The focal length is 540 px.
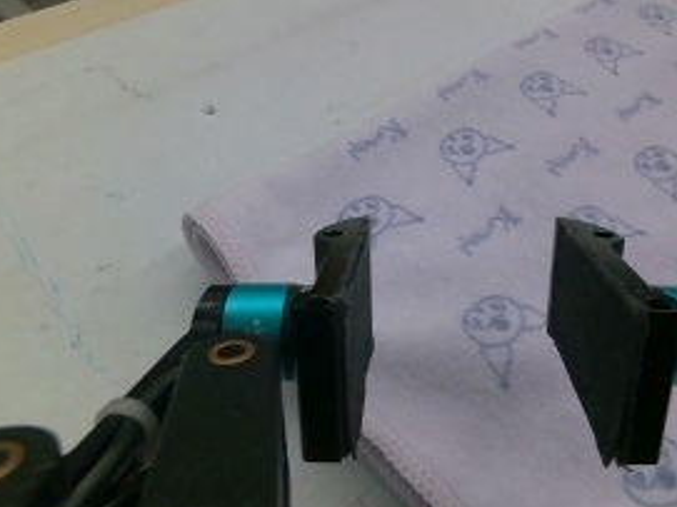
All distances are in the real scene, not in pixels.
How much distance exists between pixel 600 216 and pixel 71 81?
24.6 centimetres

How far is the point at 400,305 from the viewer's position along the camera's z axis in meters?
0.18

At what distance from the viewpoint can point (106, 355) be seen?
0.599ft

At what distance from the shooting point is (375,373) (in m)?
0.16

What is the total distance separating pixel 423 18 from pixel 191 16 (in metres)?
0.13

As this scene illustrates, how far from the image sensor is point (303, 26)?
0.962 ft

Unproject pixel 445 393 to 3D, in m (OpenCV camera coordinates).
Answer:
(0.032, 0.042, 0.161)

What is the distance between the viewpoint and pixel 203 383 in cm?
6.8

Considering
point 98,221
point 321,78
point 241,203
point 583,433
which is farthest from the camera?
point 321,78

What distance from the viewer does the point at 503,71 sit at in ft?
0.80

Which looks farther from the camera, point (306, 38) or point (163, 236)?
point (306, 38)

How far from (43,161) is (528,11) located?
0.26 meters

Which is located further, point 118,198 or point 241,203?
point 118,198

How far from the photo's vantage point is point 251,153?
0.23m

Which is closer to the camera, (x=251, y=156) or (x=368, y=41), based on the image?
(x=251, y=156)

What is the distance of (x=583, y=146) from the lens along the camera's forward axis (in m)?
0.21

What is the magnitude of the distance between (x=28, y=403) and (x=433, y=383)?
0.12 meters

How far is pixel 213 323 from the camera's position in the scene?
0.08m

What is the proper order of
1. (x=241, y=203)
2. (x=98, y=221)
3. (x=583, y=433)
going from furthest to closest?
1. (x=98, y=221)
2. (x=241, y=203)
3. (x=583, y=433)

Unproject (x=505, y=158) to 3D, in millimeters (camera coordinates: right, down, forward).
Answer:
(68, -39, 213)

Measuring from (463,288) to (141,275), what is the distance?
0.368 feet

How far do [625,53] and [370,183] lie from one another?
0.514ft

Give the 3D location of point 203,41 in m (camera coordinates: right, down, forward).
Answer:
(-0.068, -0.109, 0.287)
